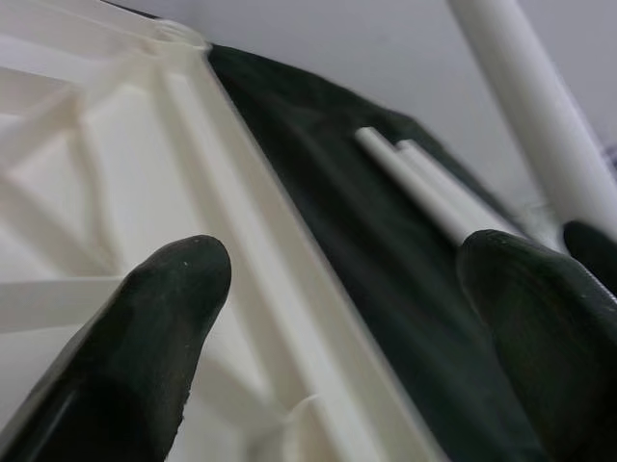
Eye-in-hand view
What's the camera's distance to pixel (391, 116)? about 71.9 centimeters
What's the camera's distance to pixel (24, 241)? about 17.5 centimeters
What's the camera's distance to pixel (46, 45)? about 29.3 centimeters
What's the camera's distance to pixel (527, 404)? about 7.4 centimeters
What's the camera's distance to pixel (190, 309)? about 7.6 centimeters
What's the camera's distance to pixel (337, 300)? about 23.8 centimeters
